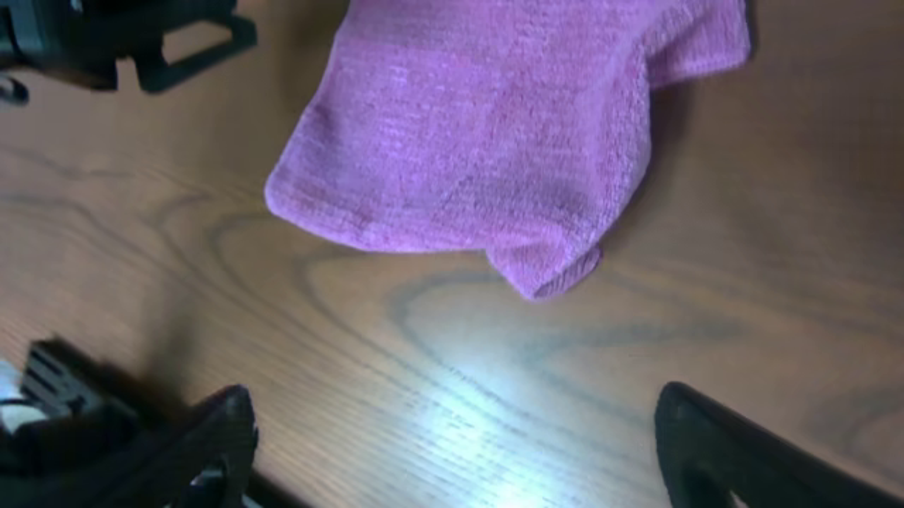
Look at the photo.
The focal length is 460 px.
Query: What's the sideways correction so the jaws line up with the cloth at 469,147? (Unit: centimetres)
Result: 1.2 centimetres to the right
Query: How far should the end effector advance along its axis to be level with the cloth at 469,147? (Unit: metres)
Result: 0.222 metres
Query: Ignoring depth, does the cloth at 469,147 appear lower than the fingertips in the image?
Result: no
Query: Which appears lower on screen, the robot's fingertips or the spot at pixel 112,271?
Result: the robot's fingertips
